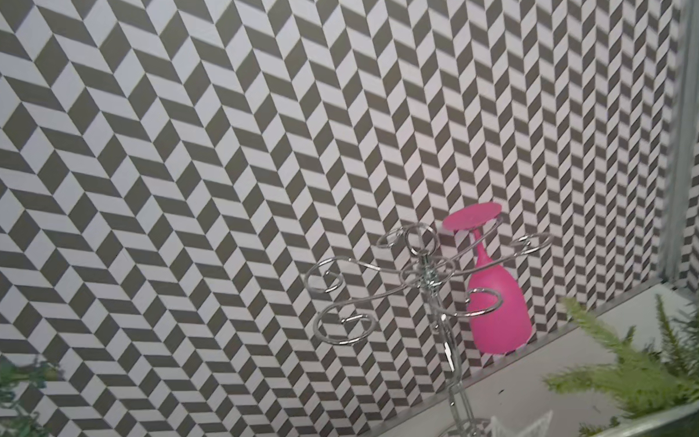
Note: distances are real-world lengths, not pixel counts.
pixel (x=252, y=415)–pixel (x=344, y=400) distance = 5.4 inches
pixel (x=651, y=8) depth estimate = 20.4 inches
Distance (pixel (x=249, y=154), pixel (x=112, y=67)) = 5.3 inches
pixel (x=249, y=154) depth (from camera) = 19.1 inches
nearer to lens (pixel (x=412, y=43) / pixel (x=344, y=400)) = Pixel (x=412, y=43)
